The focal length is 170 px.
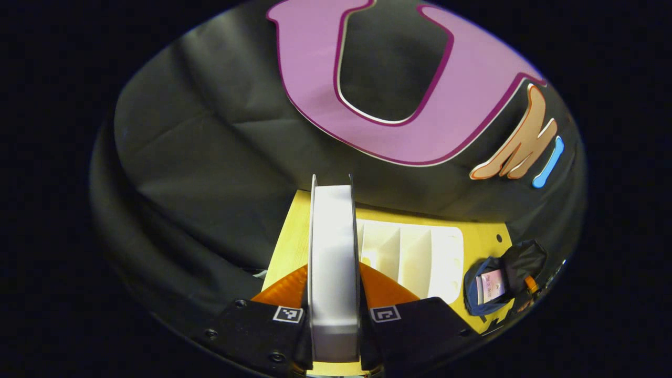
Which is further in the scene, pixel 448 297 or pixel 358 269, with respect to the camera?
pixel 448 297

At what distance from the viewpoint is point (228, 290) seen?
41.7 centimetres

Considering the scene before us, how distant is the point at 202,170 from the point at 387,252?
501 millimetres

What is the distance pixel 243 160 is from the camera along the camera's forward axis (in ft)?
1.091

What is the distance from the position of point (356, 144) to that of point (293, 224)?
13.92 inches

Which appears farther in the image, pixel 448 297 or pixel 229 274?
pixel 229 274

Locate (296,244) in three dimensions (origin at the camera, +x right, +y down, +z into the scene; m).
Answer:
(-0.115, 0.175, 0.461)

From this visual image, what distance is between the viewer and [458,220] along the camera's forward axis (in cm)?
57.6

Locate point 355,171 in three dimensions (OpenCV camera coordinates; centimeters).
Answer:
(4.3, -5.1, 36.7)

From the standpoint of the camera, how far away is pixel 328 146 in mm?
306

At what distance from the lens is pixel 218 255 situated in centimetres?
45.7

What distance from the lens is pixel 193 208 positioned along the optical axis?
319 millimetres

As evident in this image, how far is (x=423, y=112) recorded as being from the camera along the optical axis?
157mm

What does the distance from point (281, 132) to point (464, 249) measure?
0.770 m

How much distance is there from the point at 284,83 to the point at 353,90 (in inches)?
4.09

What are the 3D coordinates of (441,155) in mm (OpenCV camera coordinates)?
(136, -54, 181)

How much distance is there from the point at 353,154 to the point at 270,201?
0.326 meters

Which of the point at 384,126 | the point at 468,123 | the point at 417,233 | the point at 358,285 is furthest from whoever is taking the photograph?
the point at 417,233

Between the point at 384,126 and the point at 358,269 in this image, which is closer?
the point at 358,269

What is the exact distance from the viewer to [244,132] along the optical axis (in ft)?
0.879

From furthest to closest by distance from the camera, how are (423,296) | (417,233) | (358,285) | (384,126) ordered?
(417,233) > (423,296) > (384,126) > (358,285)

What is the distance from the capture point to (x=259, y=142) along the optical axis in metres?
0.300

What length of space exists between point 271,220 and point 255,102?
45.5 centimetres
